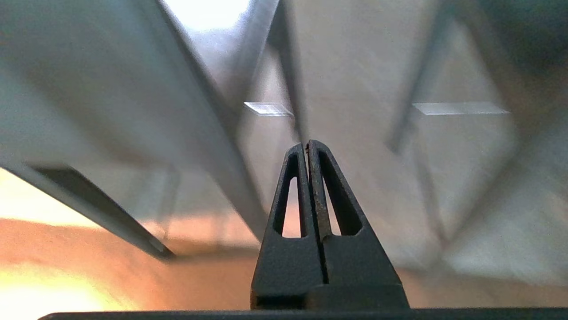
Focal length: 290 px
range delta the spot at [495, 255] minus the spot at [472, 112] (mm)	-249
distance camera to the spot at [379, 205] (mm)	838
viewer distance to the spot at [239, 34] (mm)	406
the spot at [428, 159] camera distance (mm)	897
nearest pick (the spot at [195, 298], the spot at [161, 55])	spot at [161, 55]
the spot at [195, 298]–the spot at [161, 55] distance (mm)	734
